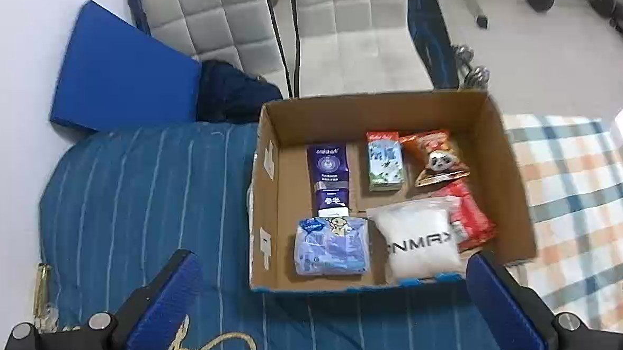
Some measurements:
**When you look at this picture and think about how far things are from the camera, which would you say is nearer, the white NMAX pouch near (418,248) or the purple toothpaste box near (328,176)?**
The white NMAX pouch sits closer.

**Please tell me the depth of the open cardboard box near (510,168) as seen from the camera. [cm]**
The camera is 38.0 centimeters from the open cardboard box near (510,168).

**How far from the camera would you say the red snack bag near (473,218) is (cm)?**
Approximately 40.3 centimeters.

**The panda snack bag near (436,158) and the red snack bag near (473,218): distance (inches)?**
approx 4.0 inches

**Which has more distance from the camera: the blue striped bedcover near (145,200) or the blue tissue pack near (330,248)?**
It would be the blue striped bedcover.

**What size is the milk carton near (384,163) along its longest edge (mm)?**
91 millimeters end to end.

